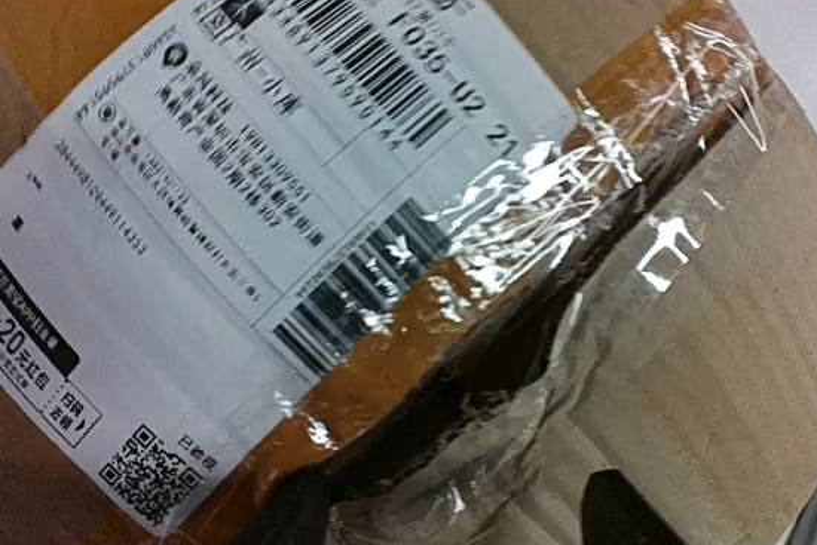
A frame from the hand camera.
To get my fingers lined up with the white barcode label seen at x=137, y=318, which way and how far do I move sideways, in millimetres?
Left: 56 mm.
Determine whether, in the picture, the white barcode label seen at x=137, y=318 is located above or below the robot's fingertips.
Above.
